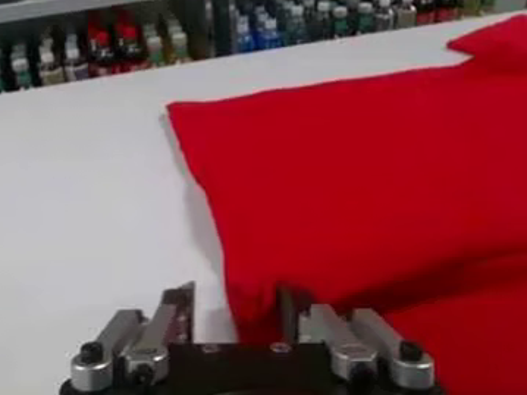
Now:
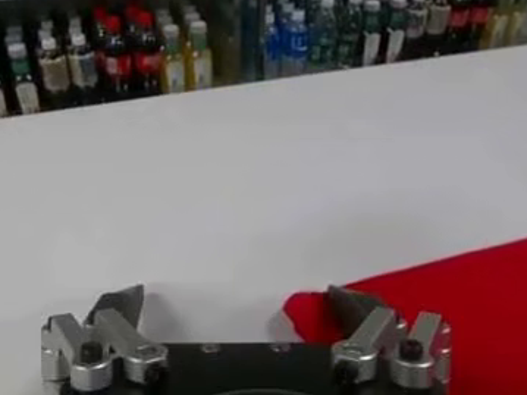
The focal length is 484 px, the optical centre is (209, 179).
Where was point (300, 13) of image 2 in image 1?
[272, 22]
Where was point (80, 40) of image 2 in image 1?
[74, 53]
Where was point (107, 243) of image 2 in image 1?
[29, 167]
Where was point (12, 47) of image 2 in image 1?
[16, 62]
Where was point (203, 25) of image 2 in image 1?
[183, 36]
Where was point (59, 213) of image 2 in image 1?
[2, 152]
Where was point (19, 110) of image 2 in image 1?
hidden
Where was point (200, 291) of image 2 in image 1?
[80, 190]
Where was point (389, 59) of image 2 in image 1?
hidden
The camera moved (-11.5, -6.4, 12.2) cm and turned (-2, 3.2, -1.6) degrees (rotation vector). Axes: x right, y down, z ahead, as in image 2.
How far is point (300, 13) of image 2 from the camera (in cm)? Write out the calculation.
Match in image 1: (272, 22)
Lens distortion: small
Corrected for the turn = (272, 22) rotated by (2, -3.2, 1.6) degrees = (250, 6)
Disparity in x = 250 − 300 = -50 px
Pixels from centre = 250 − 209 = 41 px
Depth = (focal length × move right − pixels from centre × move ahead) / disparity = (484 × (-11.5) − 41 × 12.2) / (-50) = (-5566 − 500.2) / (-50) = -6066.2 / (-50) = 121.3 cm
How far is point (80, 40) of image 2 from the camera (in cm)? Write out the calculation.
Match in image 1: (74, 53)
Lens distortion: small
Corrected for the turn = (74, 53) rotated by (2, -3.2, 1.6) degrees = (47, 28)
Disparity in x = 47 − 80 = -33 px
Pixels from centre = 47 − 209 = -162 px
Depth = (focal length × move right − pixels from centre × move ahead) / disparity = (484 × (-11.5) − (-162) × 12.2) / (-33) = (-5566 − (-1976.4)) / (-33) = -3589.6 / (-33) = 108.8 cm
